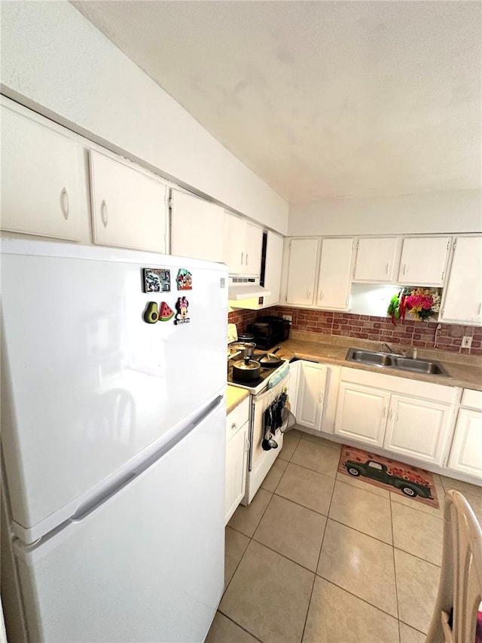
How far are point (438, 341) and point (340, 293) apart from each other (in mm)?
1046

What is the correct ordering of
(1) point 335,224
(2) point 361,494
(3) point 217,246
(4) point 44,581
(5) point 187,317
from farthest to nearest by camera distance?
(1) point 335,224, (2) point 361,494, (3) point 217,246, (5) point 187,317, (4) point 44,581

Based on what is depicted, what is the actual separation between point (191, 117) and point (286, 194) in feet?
4.48

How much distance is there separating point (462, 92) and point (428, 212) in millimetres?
1345

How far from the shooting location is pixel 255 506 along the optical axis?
186 centimetres

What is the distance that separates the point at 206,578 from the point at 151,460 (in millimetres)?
792

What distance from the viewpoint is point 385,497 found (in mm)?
1984

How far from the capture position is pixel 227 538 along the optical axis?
1.63m

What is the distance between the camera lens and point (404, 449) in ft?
7.48

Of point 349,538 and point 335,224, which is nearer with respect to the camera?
point 349,538

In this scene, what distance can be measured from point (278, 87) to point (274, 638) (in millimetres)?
2468

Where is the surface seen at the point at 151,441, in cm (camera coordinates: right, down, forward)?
(-25, 33, 71)

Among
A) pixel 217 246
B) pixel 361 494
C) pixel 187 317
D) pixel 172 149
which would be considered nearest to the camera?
pixel 187 317

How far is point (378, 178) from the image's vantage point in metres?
1.97

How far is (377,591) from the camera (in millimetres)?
1379

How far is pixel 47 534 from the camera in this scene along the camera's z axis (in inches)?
19.4

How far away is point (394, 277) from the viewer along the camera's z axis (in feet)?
7.86

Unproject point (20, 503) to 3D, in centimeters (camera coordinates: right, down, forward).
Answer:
(-40, 33, 46)

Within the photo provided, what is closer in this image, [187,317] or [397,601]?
[187,317]

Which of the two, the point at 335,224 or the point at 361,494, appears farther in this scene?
the point at 335,224

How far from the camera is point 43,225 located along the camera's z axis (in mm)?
796

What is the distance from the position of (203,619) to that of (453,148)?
8.97ft

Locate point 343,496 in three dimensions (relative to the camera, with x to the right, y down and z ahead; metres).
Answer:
(0.80, 1.36, 1.98)
